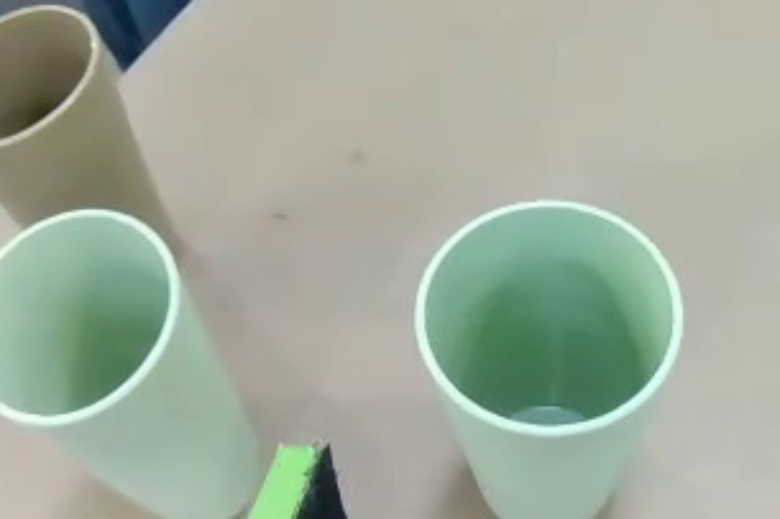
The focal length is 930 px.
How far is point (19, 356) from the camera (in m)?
0.327
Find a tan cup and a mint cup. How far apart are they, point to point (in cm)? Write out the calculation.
Tan cup: pixel (26, 95), depth ≈ 42.4 cm
Mint cup: pixel (551, 308), depth ≈ 36.5 cm
Offset in the image plane ≈ 27.3 cm
Depth offset = 42.4 - 36.5 = 5.9 cm
Distance = sqrt(offset in the image plane^2 + depth offset^2) = sqrt(27.3^2 + 5.9^2) = 27.9 cm
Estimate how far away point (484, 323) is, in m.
0.358
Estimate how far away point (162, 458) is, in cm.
33.1
